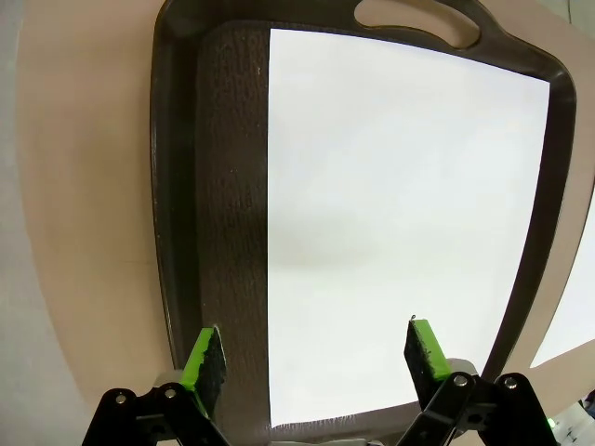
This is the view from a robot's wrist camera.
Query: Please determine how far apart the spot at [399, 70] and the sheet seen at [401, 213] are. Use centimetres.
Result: Roughly 9.1 centimetres.
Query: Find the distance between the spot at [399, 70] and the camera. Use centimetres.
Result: Roughly 17.7 centimetres from the viewpoint.
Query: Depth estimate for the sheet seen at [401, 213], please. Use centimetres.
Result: Close to 21.2 centimetres.
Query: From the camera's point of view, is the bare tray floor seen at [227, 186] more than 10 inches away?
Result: No.
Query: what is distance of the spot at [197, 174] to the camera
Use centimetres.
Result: 17.8 centimetres.
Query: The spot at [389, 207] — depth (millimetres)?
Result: It's roughly 209 millimetres from the lens.
